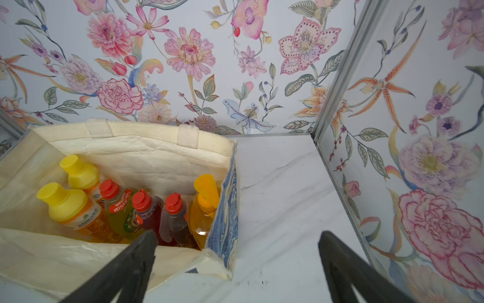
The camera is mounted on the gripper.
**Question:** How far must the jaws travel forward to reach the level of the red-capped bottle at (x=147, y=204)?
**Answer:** Around 0.160 m to go.

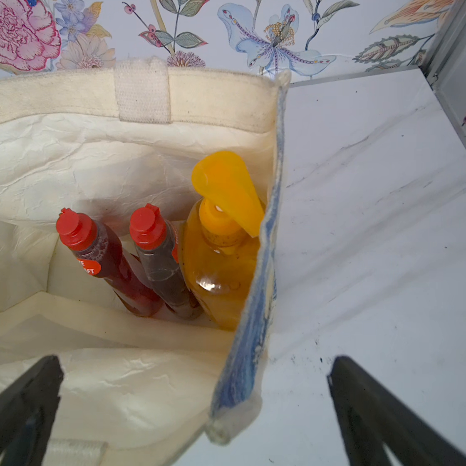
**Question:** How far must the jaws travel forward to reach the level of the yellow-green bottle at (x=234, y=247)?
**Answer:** Around 0.112 m to go.

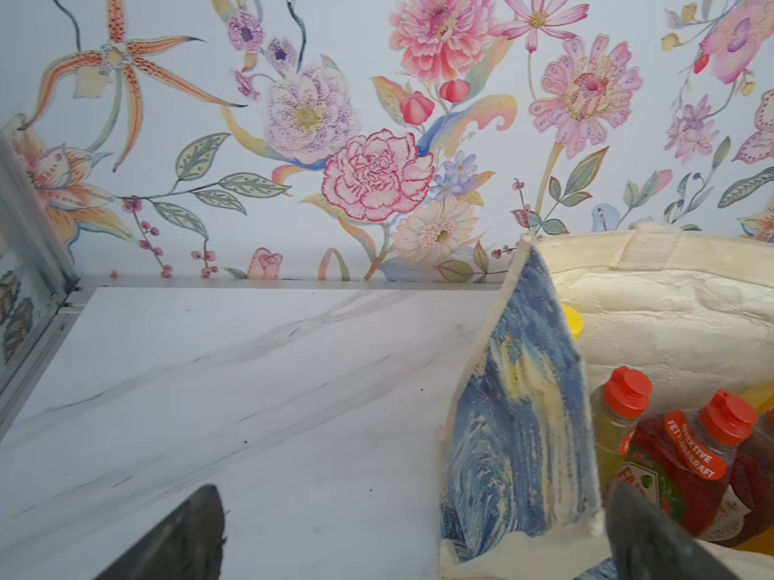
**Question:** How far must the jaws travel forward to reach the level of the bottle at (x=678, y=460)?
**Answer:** Around 0.150 m to go.

